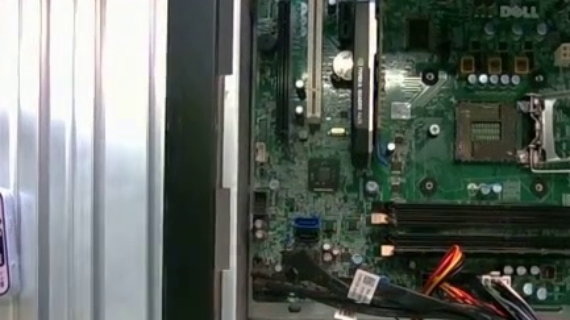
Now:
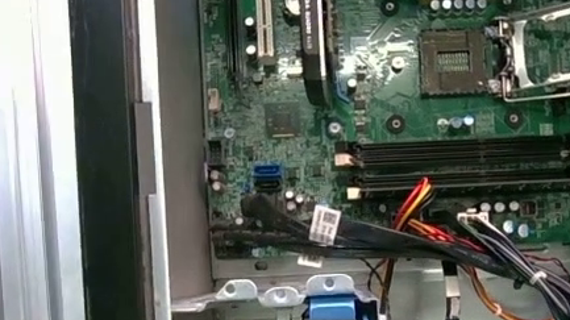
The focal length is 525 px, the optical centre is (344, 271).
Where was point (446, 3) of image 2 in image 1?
[483, 77]
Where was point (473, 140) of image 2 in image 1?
[499, 206]
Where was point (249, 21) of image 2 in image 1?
[299, 83]
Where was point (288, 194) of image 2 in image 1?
[326, 246]
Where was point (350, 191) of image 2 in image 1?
[384, 248]
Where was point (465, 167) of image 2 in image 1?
[491, 231]
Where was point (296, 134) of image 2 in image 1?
[336, 190]
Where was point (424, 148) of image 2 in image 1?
[454, 210]
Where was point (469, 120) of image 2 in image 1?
[497, 187]
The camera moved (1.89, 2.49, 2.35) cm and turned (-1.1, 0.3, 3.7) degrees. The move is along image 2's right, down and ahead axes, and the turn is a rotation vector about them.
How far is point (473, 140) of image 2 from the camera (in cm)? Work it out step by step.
Same point in image 1: (499, 206)
Lens distortion: small
With the camera's turn undone = (499, 206) rotated by (1.1, -0.3, -3.7) degrees = (492, 186)
Parallax in y = 186 − 140 = 46 px
Pixels from centre = 186 − 271 = -85 px
Depth = (focal length × move down − pixels from centre × move ahead) / parallax = (525 × 2.49 − (-85) × 2.35) / 46 = (1307.25 − (-199.75)) / 46 = 1507 / 46 = 32.8 cm
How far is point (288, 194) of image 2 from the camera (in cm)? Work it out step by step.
Same point in image 1: (326, 246)
Lens distortion: small
With the camera's turn undone = (326, 246) rotated by (1.1, -0.3, -3.7) degrees = (321, 237)
Parallax in y = 237 − 194 = 43 px
Pixels from centre = 237 − 271 = -34 px
Depth = (focal length × move down − pixels from centre × move ahead) / parallax = (525 × 2.49 − (-34) × 2.35) / 43 = (1307.25 − (-79.9)) / 43 = 1387.15 / 43 = 32.3 cm
